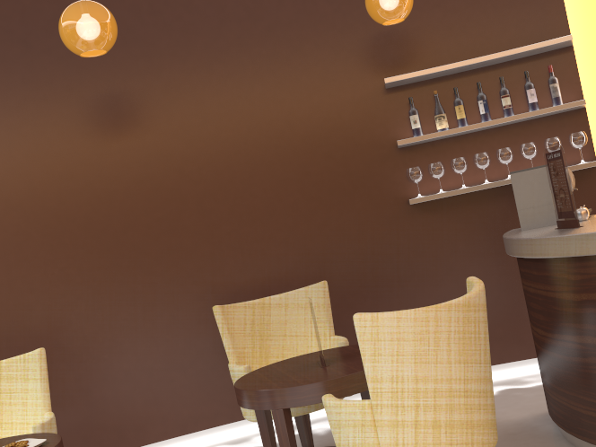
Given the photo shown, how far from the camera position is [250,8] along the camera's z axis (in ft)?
19.1

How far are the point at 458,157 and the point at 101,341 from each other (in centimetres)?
284

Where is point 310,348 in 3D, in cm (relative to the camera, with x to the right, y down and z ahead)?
(8, 79, 501)

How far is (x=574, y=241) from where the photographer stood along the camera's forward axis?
136 inches

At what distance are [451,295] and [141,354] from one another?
226cm

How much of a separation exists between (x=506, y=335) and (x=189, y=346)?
89.9 inches

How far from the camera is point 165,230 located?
18.8 ft

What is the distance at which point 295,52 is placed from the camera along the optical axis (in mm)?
5832

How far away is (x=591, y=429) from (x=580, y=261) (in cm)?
82

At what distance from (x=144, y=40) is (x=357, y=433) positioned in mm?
3666

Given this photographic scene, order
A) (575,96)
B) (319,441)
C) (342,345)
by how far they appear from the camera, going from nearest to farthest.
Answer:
(342,345), (319,441), (575,96)

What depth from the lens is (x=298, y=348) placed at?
504cm

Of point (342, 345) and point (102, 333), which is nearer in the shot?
point (342, 345)

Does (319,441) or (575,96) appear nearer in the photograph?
(319,441)

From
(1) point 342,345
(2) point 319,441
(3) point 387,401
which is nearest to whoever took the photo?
(3) point 387,401

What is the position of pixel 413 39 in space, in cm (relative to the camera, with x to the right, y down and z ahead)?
(84, -135, 576)

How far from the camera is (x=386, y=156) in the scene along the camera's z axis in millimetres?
5802

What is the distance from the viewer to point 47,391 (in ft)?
14.5

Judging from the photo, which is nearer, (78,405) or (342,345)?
(342,345)

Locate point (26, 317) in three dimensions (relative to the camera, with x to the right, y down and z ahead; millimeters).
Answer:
(-1829, 634, 5526)

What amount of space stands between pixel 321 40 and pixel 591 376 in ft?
10.7

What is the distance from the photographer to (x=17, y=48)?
560cm

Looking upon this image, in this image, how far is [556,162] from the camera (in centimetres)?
388
